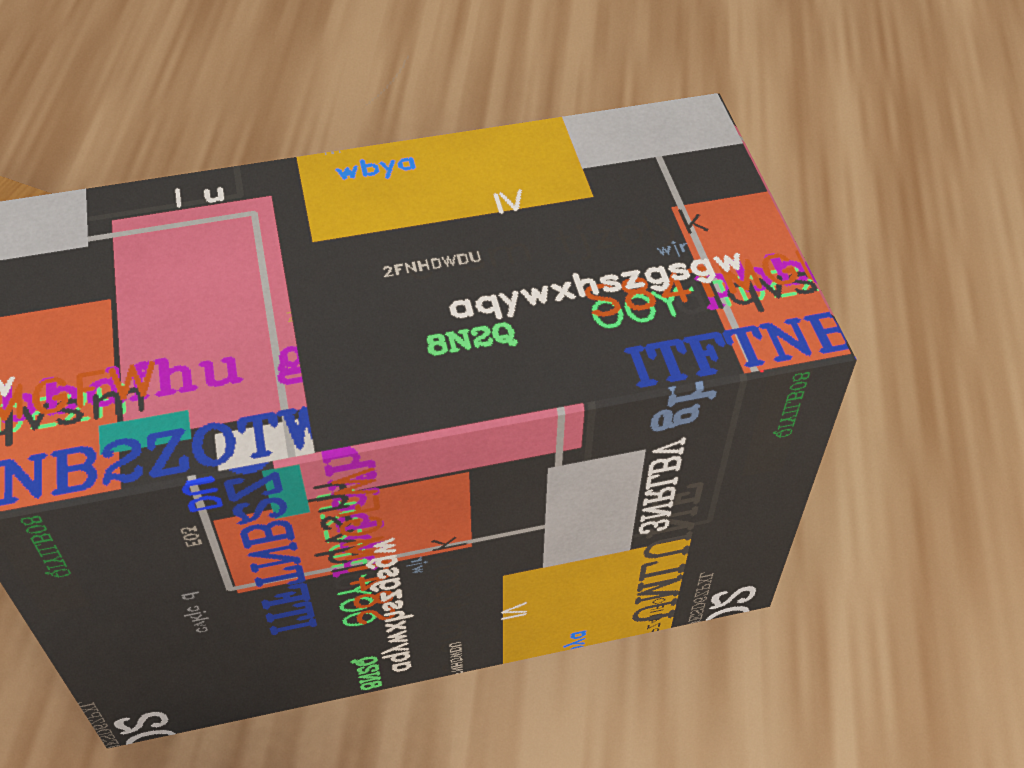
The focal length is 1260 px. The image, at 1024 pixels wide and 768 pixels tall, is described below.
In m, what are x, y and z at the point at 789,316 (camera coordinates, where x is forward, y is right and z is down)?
(0.196, 0.043, -0.010)

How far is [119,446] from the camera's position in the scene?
0.590ft

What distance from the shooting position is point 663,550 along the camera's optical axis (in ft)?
0.736

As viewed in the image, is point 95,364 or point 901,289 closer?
point 95,364

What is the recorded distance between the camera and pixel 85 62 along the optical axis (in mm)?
359

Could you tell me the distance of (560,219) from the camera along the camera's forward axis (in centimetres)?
20.8

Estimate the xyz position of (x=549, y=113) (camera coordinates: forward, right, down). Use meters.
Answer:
(0.346, 0.010, -0.074)

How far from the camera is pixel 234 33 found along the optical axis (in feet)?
1.205

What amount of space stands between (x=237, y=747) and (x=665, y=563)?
0.087 meters

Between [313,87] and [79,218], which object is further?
[313,87]

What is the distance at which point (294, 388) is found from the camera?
7.34 inches

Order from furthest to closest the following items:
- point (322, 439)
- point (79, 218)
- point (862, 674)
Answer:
point (862, 674) > point (79, 218) > point (322, 439)

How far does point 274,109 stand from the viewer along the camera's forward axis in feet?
1.138

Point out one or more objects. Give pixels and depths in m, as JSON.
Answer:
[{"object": "box", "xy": [402, 411], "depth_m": 0.184}]

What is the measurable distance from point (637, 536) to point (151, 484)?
84 millimetres

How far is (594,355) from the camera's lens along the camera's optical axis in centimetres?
19.1

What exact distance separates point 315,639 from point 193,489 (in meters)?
0.053

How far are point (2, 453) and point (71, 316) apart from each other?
26mm
